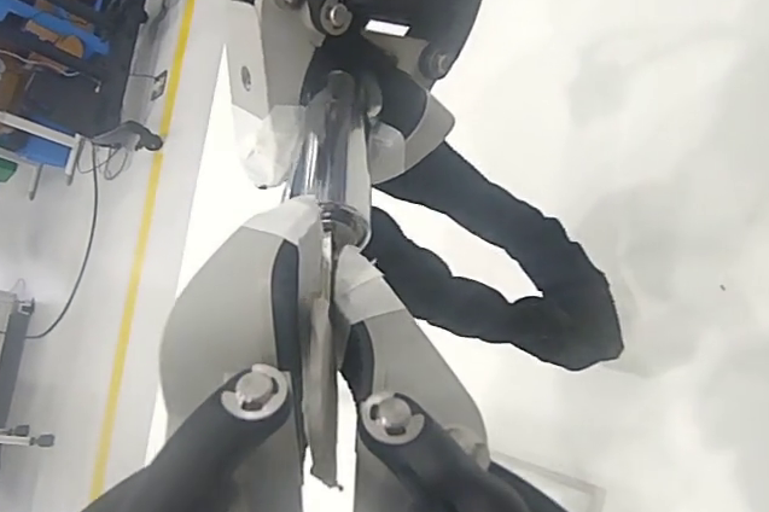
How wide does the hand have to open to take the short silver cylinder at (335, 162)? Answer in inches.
0.7
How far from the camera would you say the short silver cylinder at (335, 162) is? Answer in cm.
13.7
